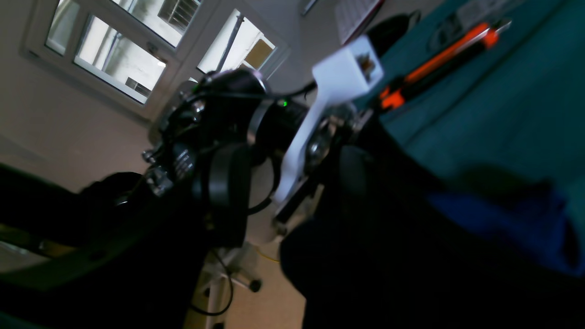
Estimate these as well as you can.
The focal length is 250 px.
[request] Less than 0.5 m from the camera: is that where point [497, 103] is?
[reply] yes
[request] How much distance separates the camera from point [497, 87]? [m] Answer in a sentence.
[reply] In this image, the depth of point [497, 87] is roughly 0.225 m.
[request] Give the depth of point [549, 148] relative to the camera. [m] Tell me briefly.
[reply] The photo places point [549, 148] at a depth of 0.176 m.
